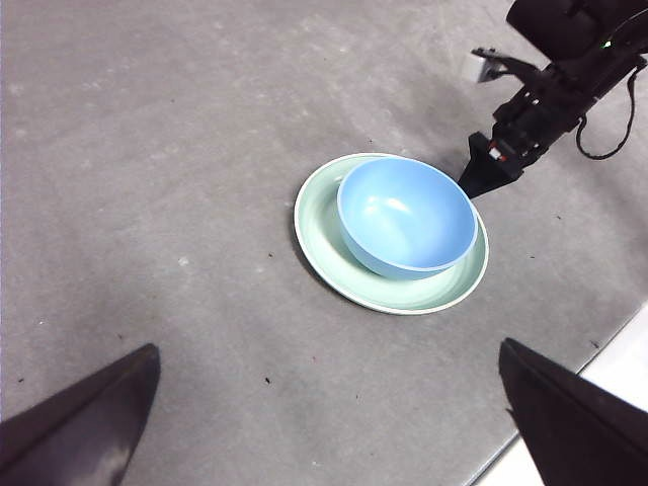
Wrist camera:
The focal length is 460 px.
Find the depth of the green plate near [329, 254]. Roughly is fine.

447 millimeters

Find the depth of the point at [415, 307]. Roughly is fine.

426 millimeters

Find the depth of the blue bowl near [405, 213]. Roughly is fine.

497 millimeters

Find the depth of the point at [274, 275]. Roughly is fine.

430 millimeters

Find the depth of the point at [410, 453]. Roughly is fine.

363 millimeters

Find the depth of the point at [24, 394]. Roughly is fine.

337 millimeters

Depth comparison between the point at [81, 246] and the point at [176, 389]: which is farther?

the point at [81, 246]

